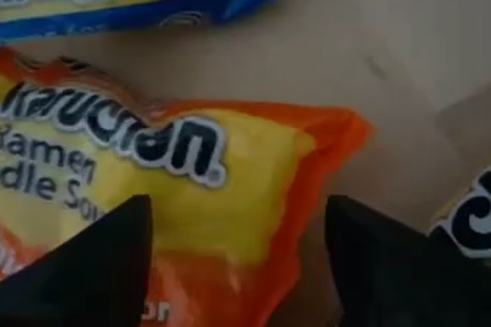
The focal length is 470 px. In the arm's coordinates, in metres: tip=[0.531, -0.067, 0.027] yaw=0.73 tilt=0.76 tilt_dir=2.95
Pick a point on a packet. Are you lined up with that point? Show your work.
Packet: at (58, 146)
Spot straight below the gripper: (248, 219)
Error right in the picture ≈ -0.039 m
Error up in the picture ≈ 0.018 m
Picture right, in the arm's axes = (cos(yaw), sin(yaw)) = (cos(0.73), sin(0.73)) = (0.745, 0.667)
Picture up, in the arm's axes = (-sin(yaw), cos(yaw)) = (-0.667, 0.745)
Move = error right × picture right + error up × picture up = -0.039 × (0.745, 0.667) + 0.018 × (-0.667, 0.745) = (-0.041, -0.013) m
Goal = tip + move = (0.531, -0.067) + (-0.041, -0.013) = (0.490, -0.080) m
Distance to move = √((-0.041)² + (-0.013)²) = 0.043 m
Lined up (within 0.02 m)? 0.043 ≥ 0.02, so no
